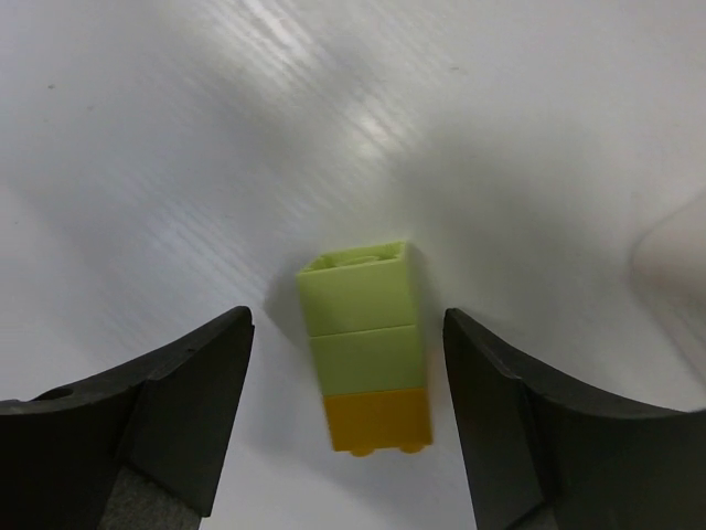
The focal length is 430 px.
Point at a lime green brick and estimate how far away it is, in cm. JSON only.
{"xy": [381, 359], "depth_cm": 12.4}
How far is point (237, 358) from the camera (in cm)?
13.3
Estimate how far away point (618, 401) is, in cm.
7.2
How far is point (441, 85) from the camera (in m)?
0.134
